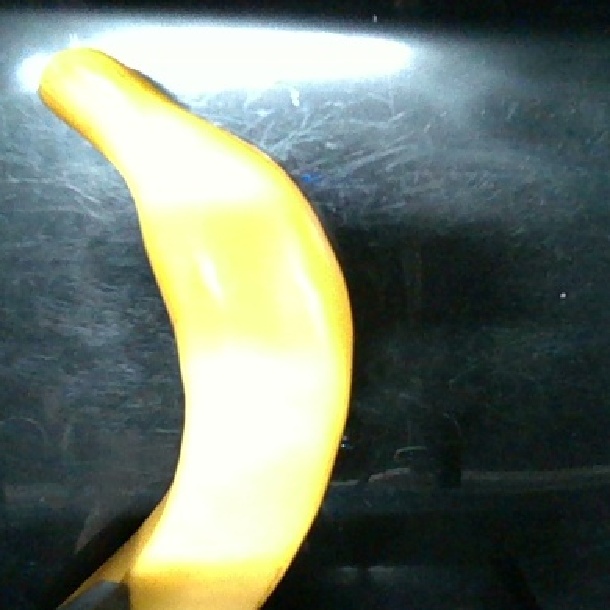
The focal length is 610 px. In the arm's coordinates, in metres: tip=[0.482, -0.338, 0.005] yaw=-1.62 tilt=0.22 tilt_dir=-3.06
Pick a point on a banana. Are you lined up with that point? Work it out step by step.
Banana: pixel (241, 412)
Spot straight below the gripper: (310, 544)
Offset right in the picture ~ -0.012 m
Offset up in the picture ~ 0.054 m
Picture right, in the arm's axes = (cos(yaw), sin(yaw)) = (cos(-1.62), sin(-1.62)) = (-0.049, -0.999)
Picture up, in the arm's axes = (-sin(yaw), cos(yaw)) = (0.999, -0.049)
Move = offset right * picture right + offset up * picture up = -0.012 * (-0.049, -0.999) + 0.054 * (0.999, -0.049) = (0.055, 0.009) m
Goal = tip + move = (0.482, -0.338) + (0.055, 0.009) = (0.537, -0.329) m
Distance to move = sqrt(0.055**2 + 0.009**2) = 0.056 m
Lined up (within 0.02 m)? 0.056 >= 0.02, so no
